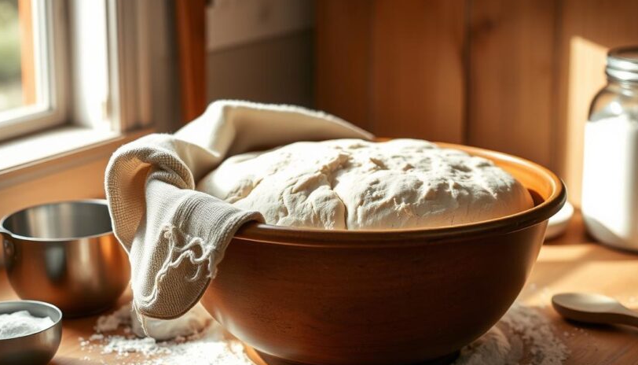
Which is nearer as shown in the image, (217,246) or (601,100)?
(217,246)

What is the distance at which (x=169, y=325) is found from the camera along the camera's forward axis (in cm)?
107

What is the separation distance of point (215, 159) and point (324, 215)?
9.5 inches

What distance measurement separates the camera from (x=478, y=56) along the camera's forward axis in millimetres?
1585

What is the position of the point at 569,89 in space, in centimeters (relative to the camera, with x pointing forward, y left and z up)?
(151, -42, 16)

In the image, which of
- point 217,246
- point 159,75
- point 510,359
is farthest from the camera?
point 159,75

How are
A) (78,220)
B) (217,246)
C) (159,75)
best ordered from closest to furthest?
(217,246) < (78,220) < (159,75)

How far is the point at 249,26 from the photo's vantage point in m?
1.67

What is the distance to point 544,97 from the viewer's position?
1.54 metres

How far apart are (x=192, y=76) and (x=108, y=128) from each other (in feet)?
0.53

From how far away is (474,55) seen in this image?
1589mm

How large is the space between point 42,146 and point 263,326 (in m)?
0.62

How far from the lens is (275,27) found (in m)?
1.73

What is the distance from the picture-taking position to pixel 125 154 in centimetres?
96

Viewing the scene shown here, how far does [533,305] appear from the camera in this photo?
3.84 ft

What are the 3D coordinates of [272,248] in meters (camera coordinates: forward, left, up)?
(0.85, 0.04, -0.06)

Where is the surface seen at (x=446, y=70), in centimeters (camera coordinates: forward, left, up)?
(162, -23, 20)

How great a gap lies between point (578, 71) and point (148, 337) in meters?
0.84

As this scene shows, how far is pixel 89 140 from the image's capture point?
140 cm

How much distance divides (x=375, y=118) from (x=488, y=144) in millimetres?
227

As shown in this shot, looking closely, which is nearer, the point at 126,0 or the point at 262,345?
the point at 262,345

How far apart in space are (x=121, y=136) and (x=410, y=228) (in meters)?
0.70

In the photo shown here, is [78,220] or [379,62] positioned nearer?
[78,220]
